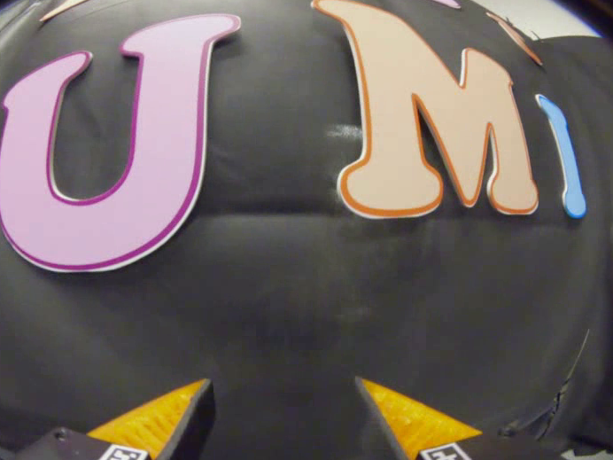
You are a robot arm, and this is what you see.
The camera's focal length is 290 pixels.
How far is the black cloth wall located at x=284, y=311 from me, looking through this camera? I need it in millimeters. 246 millimeters
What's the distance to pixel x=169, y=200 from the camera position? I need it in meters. 0.221 meters
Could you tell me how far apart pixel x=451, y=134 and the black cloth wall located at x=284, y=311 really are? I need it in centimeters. 26.3 centimeters
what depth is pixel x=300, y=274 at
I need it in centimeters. 24.7 centimeters
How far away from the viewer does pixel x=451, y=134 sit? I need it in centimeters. 26.0 centimeters
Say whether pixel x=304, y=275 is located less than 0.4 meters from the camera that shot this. yes
